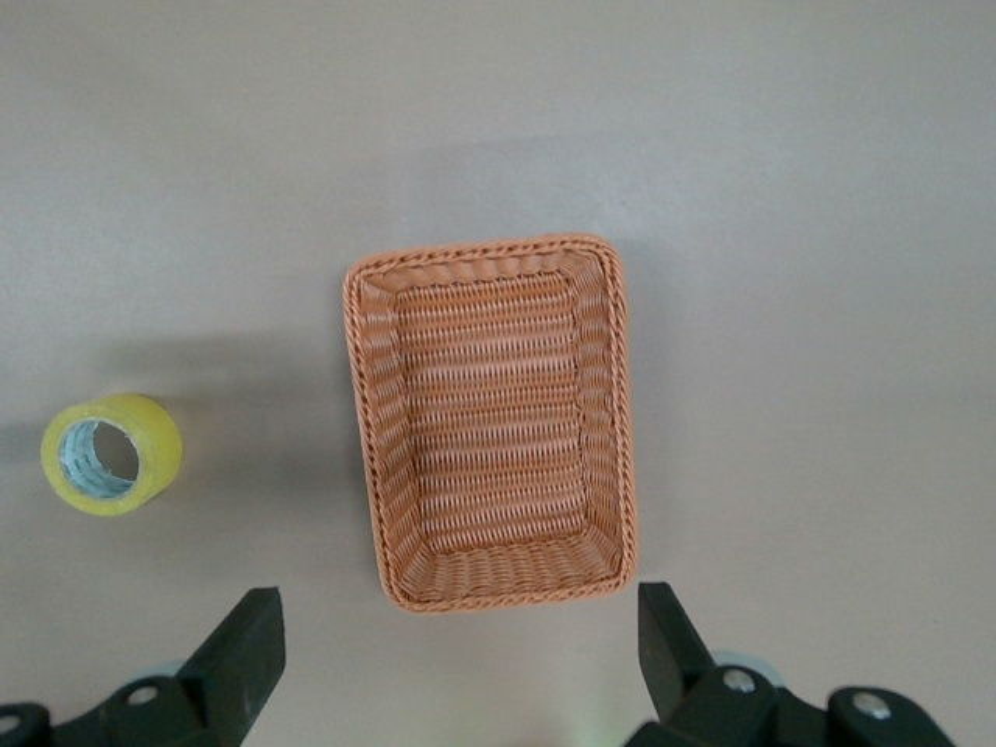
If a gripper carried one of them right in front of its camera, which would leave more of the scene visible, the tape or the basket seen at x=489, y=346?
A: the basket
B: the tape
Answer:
B
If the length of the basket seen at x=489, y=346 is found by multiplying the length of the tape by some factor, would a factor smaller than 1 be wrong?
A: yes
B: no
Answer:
A
